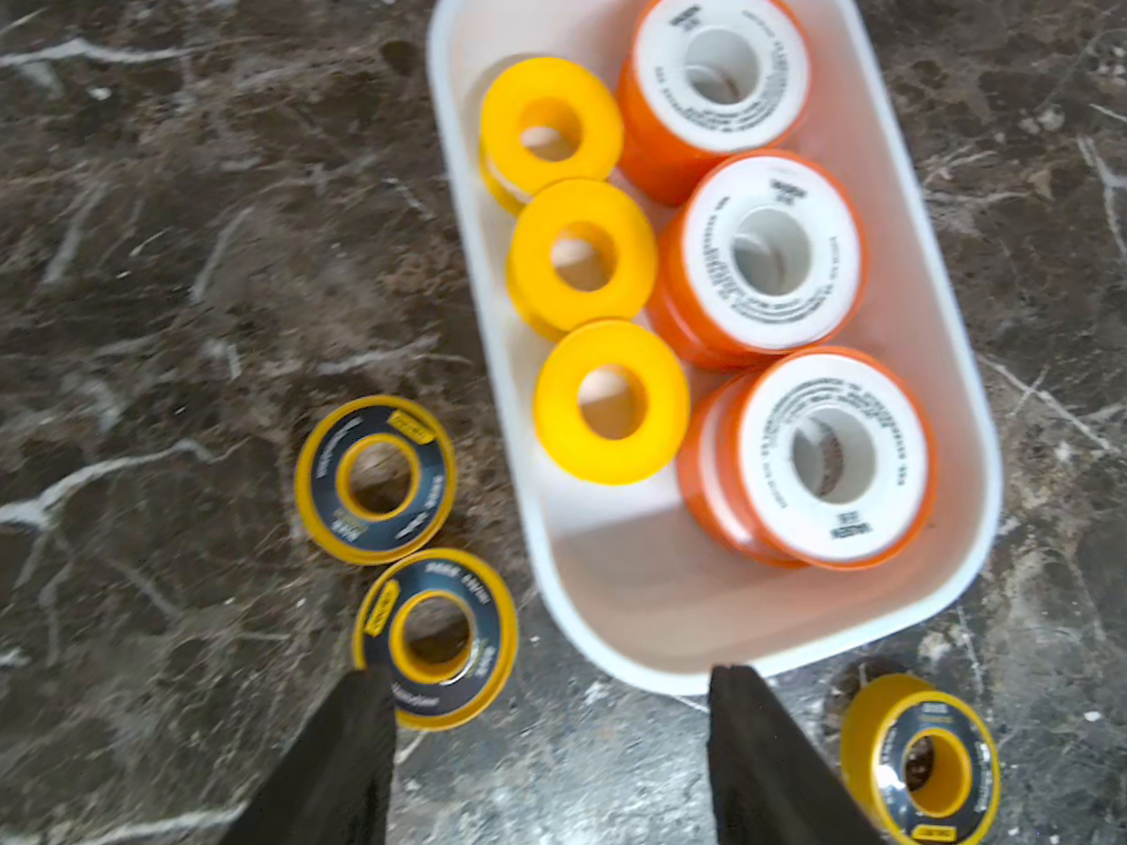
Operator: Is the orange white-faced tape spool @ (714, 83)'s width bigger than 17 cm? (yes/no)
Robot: no
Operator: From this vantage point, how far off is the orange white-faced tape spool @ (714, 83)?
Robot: about 26.0 cm
